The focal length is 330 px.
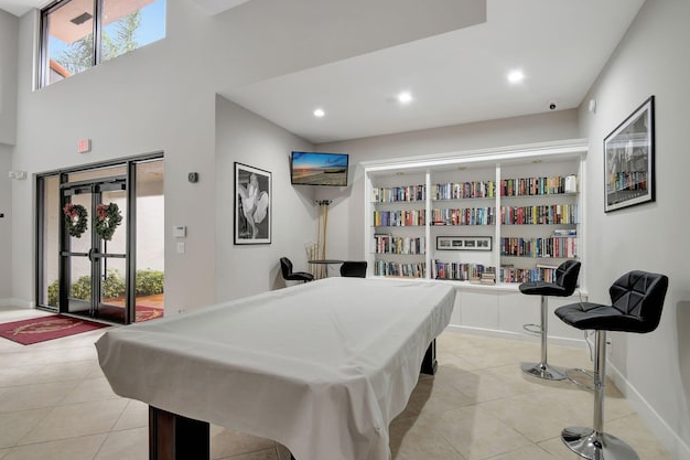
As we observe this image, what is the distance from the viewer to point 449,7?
2614mm

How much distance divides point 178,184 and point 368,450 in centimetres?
387

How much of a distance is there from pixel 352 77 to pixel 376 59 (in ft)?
1.31

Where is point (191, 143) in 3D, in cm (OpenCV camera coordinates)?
(-178, -100, 389)

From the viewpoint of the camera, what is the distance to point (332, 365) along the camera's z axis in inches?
42.0

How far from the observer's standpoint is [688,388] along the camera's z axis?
171 cm

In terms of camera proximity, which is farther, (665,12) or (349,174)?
(349,174)

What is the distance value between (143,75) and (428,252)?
4430 mm

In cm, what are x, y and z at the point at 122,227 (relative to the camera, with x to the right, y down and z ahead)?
(-310, -3, 469)

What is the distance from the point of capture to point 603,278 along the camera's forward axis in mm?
3066

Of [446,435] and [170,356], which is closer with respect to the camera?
[170,356]

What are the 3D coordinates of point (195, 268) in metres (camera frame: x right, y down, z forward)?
(-1.71, 0.44, 3.83)

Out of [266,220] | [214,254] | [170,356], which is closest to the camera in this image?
[170,356]

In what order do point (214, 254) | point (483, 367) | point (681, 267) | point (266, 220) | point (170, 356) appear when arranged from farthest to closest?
point (266, 220) > point (214, 254) > point (483, 367) > point (681, 267) > point (170, 356)

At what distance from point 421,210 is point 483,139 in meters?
1.24

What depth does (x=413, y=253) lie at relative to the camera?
4.79m

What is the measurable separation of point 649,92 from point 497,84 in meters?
1.44

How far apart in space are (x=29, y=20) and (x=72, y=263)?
14.1 feet

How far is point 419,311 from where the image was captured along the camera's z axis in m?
1.82

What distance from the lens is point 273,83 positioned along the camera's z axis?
3481 millimetres

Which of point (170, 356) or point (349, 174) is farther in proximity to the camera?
point (349, 174)

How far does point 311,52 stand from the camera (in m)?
3.19

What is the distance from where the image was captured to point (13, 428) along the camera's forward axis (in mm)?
2152
